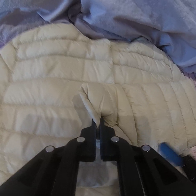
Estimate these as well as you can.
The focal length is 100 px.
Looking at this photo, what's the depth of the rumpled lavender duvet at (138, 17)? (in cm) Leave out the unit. 13.8
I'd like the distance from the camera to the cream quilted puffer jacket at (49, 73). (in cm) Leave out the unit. 14.6
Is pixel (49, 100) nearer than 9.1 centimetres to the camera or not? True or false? False.
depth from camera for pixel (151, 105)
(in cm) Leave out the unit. 16.6
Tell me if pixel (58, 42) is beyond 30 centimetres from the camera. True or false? False.
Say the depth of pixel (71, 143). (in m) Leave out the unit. 0.072
